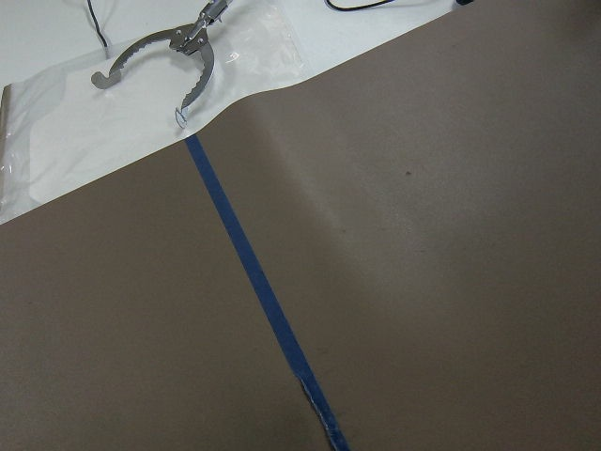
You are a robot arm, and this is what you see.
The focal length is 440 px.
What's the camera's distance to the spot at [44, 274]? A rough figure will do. approx. 0.30 m
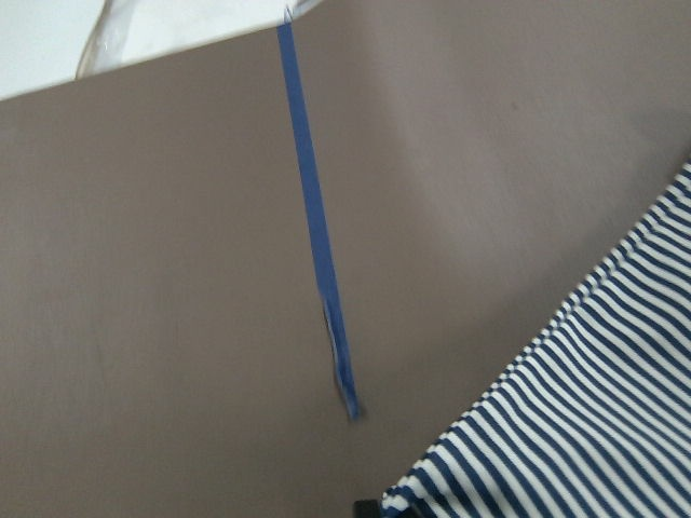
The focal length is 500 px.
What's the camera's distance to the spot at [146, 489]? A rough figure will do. approx. 0.23 m
